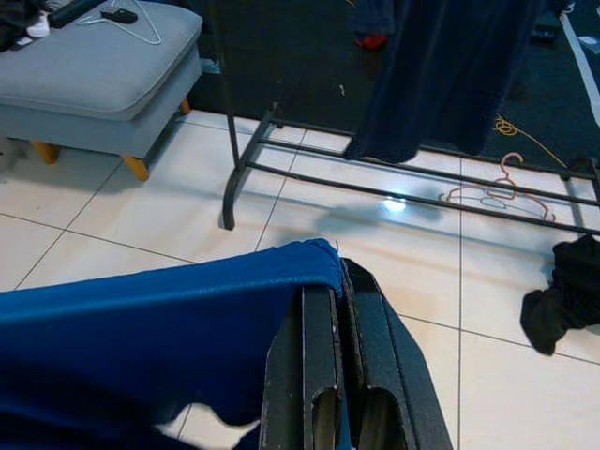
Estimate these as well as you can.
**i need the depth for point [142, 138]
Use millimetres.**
approximately 1062 mm

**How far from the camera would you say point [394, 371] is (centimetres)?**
approximately 6.8 cm

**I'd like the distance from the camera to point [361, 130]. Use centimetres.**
approximately 81.2 cm

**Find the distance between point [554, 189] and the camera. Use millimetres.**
approximately 1212 mm

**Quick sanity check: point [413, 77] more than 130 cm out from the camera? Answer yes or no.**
no

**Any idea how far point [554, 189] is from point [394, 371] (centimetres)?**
approximately 140.0 cm

